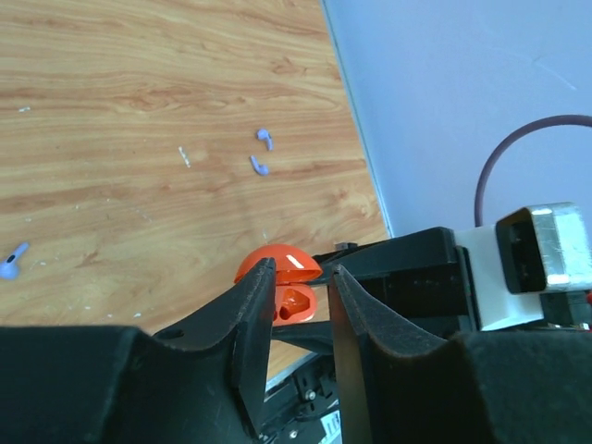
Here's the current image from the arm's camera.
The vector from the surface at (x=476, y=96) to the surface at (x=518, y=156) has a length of 12.8cm.
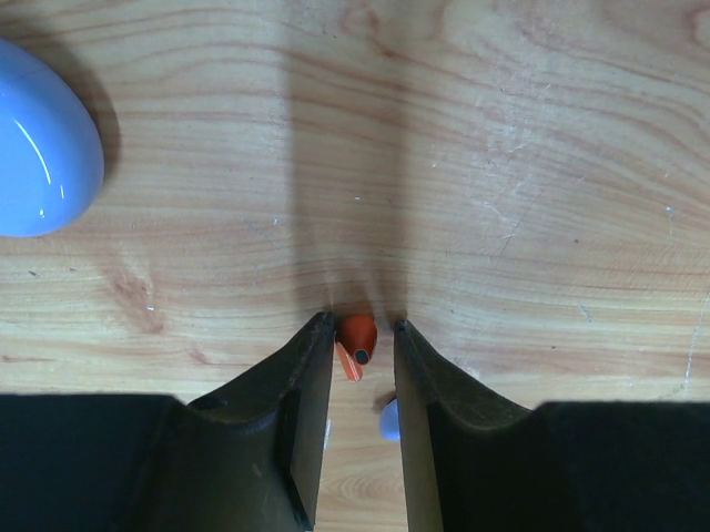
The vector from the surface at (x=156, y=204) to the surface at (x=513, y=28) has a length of 10.4cm.
